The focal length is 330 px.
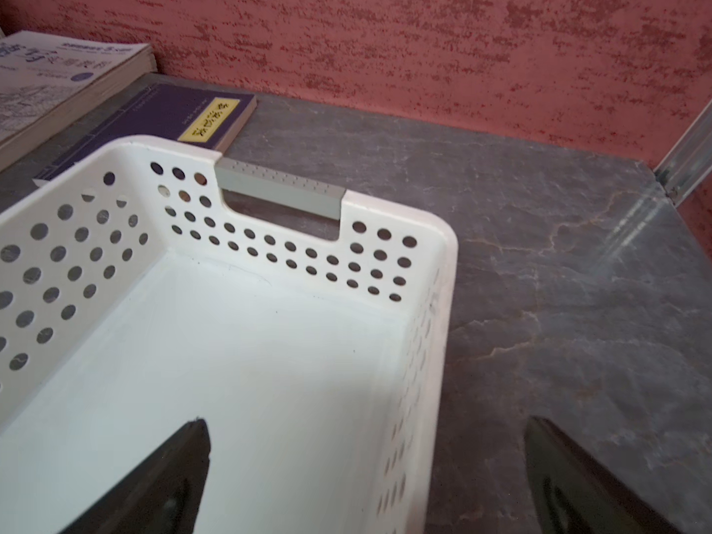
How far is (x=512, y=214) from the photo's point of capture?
314mm

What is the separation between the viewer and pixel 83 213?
0.617ft

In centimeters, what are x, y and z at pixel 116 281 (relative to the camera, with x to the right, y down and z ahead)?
(-15.4, 0.8, 21.8)

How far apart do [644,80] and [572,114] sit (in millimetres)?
72

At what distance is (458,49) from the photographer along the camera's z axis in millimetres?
379

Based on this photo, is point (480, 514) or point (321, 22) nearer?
point (480, 514)

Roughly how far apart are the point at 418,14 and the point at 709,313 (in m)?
0.381

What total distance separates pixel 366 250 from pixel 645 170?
390mm

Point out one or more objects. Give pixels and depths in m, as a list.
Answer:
- dark blue book (169, 113): 0.361 m
- white basket (253, 371): 0.204 m

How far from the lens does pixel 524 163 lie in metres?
0.369

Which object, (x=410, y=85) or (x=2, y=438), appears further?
(x=410, y=85)

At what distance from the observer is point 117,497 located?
0.224 ft

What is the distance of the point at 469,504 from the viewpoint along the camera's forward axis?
0.570ft

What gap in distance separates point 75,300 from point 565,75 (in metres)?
0.499

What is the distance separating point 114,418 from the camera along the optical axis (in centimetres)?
18.4

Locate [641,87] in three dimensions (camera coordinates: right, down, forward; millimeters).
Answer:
(328, -192, 368)

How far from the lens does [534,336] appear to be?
9.27 inches

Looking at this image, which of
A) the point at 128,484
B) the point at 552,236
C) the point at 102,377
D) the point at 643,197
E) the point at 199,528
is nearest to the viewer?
the point at 128,484
